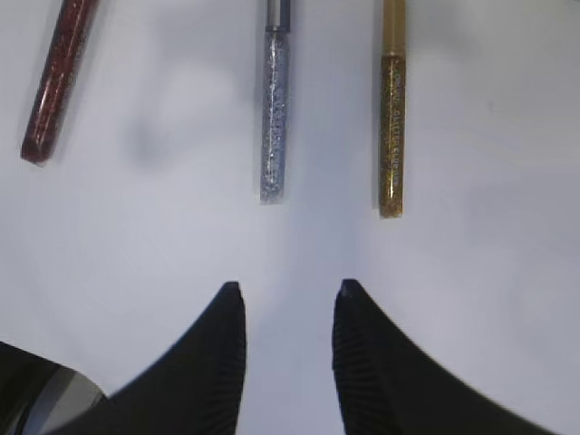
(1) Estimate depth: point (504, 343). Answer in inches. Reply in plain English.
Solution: 12.9 inches from the camera.
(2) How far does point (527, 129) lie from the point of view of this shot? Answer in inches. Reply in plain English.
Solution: Approximately 11.1 inches.
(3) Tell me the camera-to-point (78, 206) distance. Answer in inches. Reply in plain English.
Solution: Maybe 10.1 inches.
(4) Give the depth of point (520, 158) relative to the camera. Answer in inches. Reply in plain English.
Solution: I'd say 11.3 inches.
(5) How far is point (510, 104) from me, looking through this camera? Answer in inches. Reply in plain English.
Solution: About 10.9 inches from the camera.
